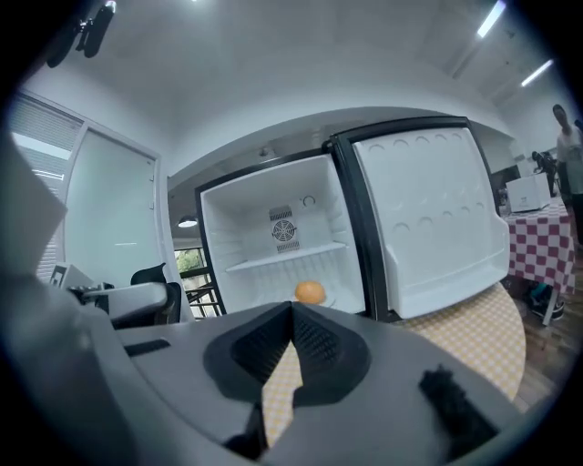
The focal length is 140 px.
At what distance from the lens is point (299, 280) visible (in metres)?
0.528

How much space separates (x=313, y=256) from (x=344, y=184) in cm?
30.8

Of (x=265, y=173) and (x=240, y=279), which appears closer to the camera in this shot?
(x=265, y=173)

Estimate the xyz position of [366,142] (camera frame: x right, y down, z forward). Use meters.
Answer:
(0.160, -0.196, 0.247)

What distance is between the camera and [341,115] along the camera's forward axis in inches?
45.22

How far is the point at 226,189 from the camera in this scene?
1.197ft

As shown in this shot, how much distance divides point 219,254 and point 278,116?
146.8 centimetres

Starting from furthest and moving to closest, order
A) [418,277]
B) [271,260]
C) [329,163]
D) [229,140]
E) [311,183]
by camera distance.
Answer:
[229,140] → [311,183] → [271,260] → [329,163] → [418,277]

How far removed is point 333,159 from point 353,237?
0.198 m

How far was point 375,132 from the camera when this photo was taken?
237 millimetres

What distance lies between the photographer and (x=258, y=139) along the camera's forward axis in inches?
50.72

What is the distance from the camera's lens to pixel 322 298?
376 mm

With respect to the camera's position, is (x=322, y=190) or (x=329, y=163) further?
(x=322, y=190)

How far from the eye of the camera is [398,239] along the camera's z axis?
237mm

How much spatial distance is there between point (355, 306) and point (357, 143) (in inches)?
15.55

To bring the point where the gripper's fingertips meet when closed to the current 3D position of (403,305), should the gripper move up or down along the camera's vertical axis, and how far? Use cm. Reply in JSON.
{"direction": "down", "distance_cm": 9.3}

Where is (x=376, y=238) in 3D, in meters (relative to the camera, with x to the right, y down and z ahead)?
(0.167, 0.011, 0.250)

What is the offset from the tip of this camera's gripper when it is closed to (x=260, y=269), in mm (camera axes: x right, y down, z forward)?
(-125, 100, 440)

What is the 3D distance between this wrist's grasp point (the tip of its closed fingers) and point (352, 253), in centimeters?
25.7

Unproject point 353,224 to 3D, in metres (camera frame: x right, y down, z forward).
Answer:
(0.138, -0.019, 0.297)

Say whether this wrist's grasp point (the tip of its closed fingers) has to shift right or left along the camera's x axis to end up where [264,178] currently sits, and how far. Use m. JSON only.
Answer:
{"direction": "left", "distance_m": 0.072}

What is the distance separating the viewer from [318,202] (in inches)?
20.47

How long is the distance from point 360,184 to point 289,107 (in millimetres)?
1493

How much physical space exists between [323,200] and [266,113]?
54.37 inches

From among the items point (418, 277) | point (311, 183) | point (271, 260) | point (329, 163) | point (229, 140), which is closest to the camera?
point (418, 277)

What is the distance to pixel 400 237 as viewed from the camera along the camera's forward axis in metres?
0.237

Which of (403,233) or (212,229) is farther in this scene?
(212,229)
